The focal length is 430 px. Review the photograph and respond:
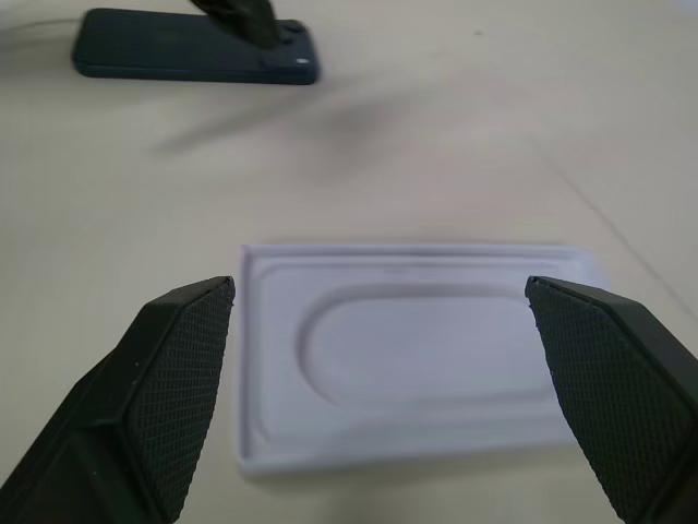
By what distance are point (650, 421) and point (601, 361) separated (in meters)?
0.013

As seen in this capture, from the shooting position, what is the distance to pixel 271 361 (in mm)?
175

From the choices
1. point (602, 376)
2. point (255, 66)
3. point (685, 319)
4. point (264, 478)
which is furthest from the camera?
point (255, 66)

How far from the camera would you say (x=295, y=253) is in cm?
21.1

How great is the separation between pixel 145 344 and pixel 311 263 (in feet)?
0.471

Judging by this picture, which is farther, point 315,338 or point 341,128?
point 341,128

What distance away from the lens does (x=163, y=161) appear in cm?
24.2

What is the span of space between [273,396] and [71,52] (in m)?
0.292

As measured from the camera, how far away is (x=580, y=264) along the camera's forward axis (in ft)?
0.755

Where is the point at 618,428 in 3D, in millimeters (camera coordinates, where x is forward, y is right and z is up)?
(68, 44, -27)

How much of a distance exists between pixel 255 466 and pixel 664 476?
0.125 metres

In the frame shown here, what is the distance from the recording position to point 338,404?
0.547 feet

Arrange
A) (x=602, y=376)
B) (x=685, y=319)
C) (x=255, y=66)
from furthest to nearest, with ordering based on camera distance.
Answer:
(x=255, y=66) → (x=685, y=319) → (x=602, y=376)

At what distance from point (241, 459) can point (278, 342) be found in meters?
0.047

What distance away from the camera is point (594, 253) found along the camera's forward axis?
9.37 inches

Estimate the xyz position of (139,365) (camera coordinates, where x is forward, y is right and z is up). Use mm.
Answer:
(62, -30, -15)

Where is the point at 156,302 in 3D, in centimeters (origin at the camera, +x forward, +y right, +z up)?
(7.6, -3.3, -0.7)

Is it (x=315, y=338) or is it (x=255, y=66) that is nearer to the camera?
(x=315, y=338)

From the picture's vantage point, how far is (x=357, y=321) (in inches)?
7.48

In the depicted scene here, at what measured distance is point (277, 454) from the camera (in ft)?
0.502

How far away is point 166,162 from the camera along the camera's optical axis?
0.241 metres

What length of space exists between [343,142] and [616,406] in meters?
0.231
